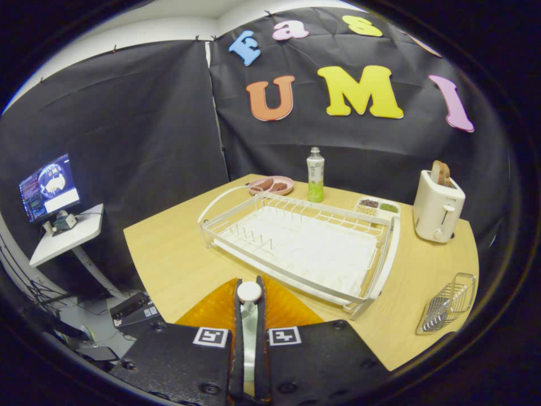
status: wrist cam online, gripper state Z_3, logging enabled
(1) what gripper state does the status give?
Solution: Z_3
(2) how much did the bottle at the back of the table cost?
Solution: can't tell from the photo
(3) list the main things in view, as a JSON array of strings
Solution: ["table", "white dish rack", "bottle", "toaster", "bread", "pink plate", "small metal wire rack", "monitor", "black curtain", "colored letters", "gripper"]
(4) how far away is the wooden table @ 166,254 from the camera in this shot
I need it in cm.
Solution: Looks like 38.5 cm.
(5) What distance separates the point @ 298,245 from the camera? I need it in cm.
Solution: Maybe 41.1 cm.
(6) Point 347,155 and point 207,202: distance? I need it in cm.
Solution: About 66.2 cm apart.
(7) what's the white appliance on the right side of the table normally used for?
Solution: It's a toaster, used for browning slices of bread.
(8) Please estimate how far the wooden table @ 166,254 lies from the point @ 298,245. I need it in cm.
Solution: It comes to 32.9 cm.
